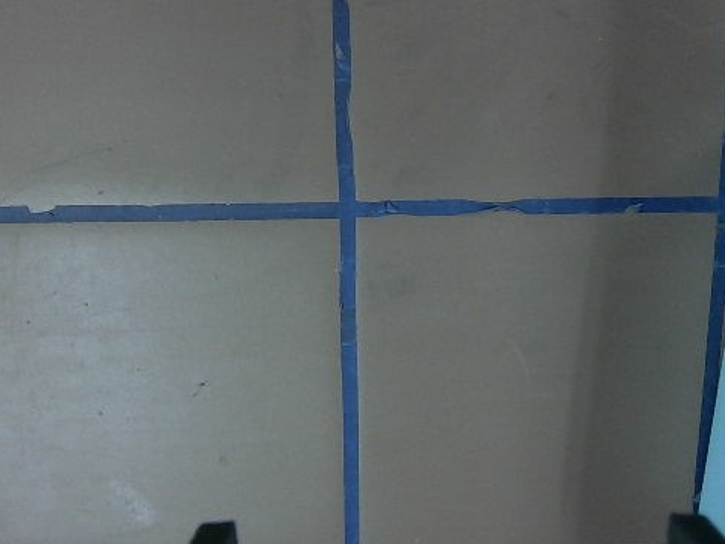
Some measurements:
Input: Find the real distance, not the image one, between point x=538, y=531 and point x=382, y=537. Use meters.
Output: My estimate is 0.107m.
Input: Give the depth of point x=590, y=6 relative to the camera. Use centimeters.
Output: Its depth is about 41.1cm.
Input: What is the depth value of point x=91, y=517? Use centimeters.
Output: Maybe 47.1cm.
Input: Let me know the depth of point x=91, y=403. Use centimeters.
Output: 45.7cm.
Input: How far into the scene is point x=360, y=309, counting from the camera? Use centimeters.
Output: Around 44.5cm.
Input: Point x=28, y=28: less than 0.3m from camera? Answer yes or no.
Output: no
